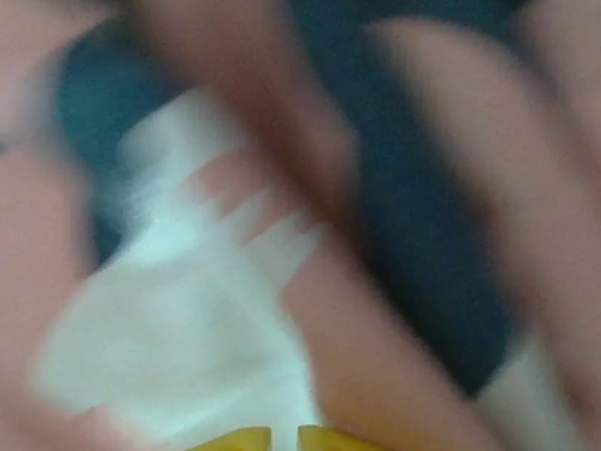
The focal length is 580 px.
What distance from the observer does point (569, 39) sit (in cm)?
9.4

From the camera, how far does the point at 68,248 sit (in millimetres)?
106

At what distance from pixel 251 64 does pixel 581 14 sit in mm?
53

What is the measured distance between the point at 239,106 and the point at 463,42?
3.9 centimetres

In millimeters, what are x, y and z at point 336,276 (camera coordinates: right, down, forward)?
(5, 8, 89)

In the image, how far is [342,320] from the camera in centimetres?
8.7

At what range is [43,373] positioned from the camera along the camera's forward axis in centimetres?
11.4

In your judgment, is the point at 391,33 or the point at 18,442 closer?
the point at 391,33

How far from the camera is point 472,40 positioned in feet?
0.311

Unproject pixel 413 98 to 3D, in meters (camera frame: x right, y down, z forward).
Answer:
(0.018, -0.021, 0.095)

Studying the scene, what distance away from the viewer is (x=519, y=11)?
94 mm

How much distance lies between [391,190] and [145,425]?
62mm

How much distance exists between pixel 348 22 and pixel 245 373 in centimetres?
6.1

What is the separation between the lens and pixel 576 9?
9.2cm

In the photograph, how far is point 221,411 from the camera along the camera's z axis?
0.100m

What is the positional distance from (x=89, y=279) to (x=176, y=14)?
50 mm

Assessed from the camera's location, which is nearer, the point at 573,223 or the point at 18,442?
the point at 573,223

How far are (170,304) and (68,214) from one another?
2.6 centimetres

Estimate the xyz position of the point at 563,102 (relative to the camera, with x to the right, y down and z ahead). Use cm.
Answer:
(4.3, -2.0, 9.6)

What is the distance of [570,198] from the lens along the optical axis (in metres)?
0.097
